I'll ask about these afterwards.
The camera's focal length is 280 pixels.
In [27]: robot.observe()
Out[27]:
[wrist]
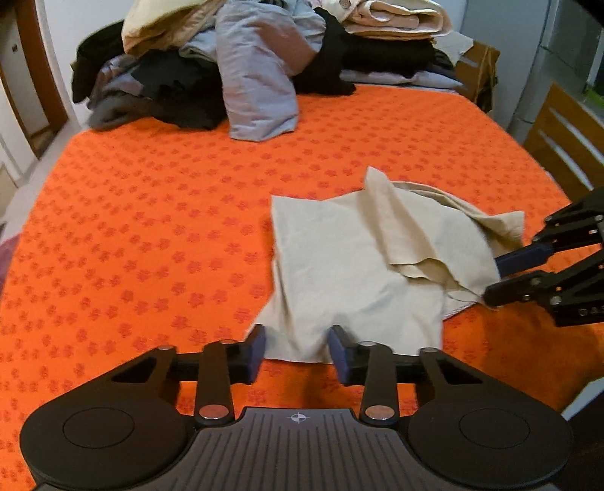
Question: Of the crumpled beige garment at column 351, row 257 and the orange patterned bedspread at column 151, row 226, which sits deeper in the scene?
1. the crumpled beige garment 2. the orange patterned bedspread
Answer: 2

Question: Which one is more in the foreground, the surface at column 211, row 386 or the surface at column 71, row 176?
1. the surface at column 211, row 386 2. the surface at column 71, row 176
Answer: 1

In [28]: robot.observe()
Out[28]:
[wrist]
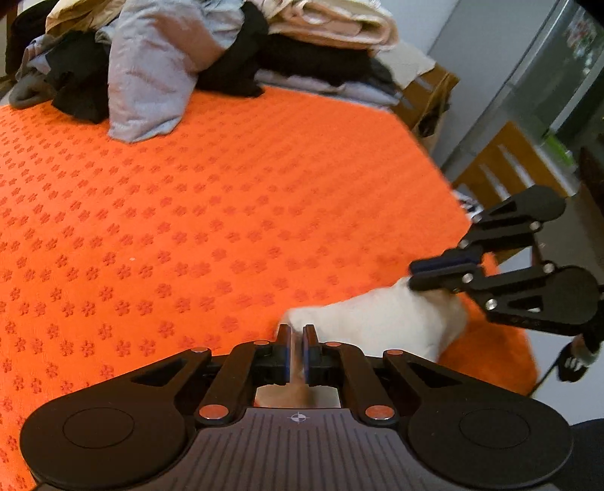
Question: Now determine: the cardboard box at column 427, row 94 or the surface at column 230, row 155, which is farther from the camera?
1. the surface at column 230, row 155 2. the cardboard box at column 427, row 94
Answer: 2

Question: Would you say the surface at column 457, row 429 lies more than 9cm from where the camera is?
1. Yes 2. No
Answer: 2

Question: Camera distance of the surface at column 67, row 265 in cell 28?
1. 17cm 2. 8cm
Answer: 1

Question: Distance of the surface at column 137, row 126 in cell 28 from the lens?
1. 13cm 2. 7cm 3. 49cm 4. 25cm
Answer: 4

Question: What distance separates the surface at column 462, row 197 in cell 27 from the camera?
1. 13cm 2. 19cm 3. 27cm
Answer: 3

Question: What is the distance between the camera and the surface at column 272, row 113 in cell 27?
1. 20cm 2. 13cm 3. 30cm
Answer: 3

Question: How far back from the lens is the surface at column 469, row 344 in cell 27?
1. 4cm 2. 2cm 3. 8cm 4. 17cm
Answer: 4

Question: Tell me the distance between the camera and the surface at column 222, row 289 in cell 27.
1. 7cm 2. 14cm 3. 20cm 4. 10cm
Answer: 3

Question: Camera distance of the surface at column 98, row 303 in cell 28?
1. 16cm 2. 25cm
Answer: 1

